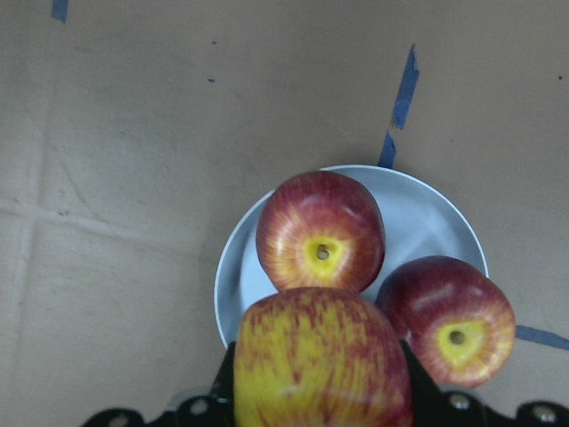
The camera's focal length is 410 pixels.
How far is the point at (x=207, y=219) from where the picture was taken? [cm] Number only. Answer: 28.7
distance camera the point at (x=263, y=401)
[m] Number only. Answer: 0.118
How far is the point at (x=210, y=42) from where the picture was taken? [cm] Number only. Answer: 26.6
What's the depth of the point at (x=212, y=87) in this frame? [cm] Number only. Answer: 27.1
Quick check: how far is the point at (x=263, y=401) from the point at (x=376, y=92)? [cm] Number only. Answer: 21.0
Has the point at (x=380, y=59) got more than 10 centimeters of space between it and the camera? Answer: Yes.
